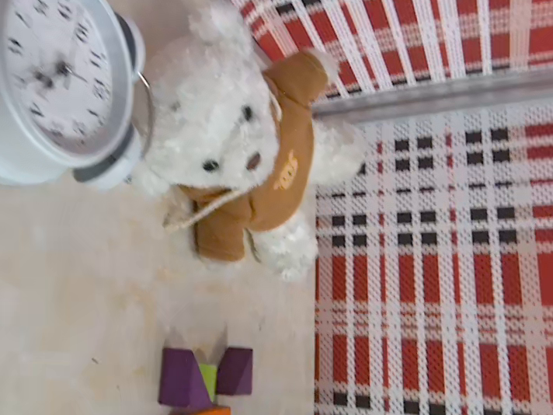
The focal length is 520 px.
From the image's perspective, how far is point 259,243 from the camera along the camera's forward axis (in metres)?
0.563

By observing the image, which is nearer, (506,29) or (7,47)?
(7,47)

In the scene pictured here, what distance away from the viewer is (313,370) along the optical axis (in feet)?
2.560

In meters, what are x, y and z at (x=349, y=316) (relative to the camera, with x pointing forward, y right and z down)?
(0.836, 0.105, 0.156)

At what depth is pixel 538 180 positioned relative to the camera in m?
0.786

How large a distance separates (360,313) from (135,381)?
1.637 ft

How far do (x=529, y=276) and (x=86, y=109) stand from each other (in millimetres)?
665

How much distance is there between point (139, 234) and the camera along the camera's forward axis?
401 mm

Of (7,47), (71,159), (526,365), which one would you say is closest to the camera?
(7,47)

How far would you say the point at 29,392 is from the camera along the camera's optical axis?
293mm

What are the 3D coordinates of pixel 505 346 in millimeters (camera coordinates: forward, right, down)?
(758, 296, 172)

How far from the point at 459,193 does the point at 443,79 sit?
0.527 ft

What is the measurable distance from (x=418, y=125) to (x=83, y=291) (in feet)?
2.127

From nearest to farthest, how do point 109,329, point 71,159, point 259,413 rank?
1. point 71,159
2. point 109,329
3. point 259,413

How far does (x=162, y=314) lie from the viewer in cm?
42.9

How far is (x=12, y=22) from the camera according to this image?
0.238 meters

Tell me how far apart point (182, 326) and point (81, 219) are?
0.512ft

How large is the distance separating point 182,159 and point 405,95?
1.814 ft

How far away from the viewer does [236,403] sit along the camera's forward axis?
549 mm

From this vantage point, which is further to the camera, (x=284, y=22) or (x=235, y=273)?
(x=284, y=22)

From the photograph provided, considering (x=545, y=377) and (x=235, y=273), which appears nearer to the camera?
(x=235, y=273)

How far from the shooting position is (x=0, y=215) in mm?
278

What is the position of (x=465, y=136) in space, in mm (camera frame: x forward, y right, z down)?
(833, 274, -101)
